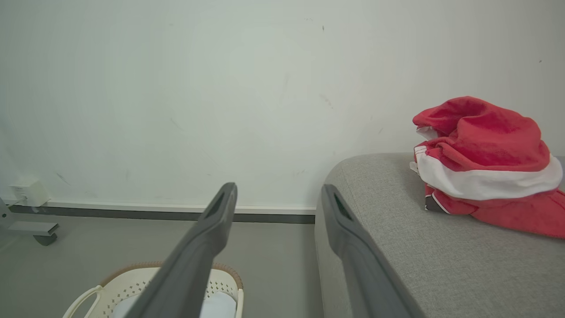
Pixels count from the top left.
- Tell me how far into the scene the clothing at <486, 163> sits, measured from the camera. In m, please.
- Approximately 0.25 metres.
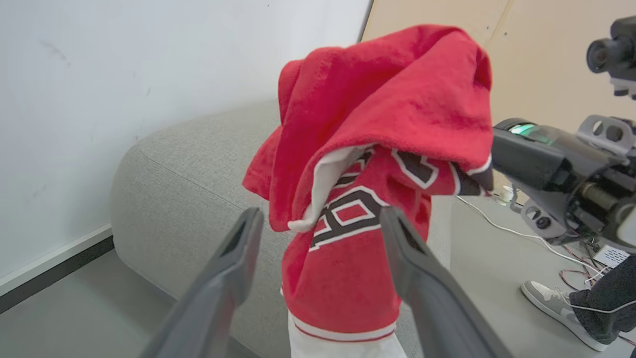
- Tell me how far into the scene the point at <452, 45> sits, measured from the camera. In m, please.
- Approximately 0.15 metres.
